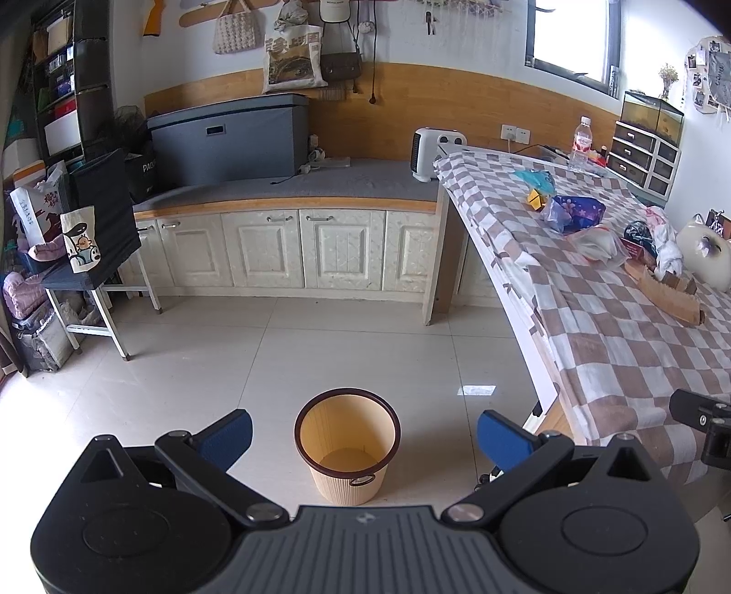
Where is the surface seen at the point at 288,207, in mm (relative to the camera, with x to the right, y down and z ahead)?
(-300, -491, 1236)

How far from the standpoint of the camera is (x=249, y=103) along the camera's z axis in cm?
112.4

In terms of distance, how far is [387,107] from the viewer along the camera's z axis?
143.5cm

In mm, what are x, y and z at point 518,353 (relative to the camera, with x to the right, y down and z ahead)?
(626, 80, 1301)

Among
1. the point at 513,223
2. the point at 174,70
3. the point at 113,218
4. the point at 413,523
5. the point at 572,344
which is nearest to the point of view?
the point at 413,523

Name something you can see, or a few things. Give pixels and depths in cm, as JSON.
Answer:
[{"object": "tan waste bin", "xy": [347, 446], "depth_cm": 96.7}]

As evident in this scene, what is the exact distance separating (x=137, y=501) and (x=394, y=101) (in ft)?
5.962

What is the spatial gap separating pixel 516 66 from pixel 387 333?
1.543m

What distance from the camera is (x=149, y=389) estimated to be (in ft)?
3.682

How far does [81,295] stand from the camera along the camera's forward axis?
4.289ft

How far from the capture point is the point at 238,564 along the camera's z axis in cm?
4.4

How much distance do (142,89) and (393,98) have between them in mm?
1456

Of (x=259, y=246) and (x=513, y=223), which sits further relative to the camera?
(x=259, y=246)

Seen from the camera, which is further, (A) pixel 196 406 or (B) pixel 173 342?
(B) pixel 173 342

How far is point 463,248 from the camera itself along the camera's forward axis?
1.318m

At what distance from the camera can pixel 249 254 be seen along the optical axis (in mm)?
1407

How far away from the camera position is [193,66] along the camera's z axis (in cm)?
123.1

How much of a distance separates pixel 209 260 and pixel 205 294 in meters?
0.214
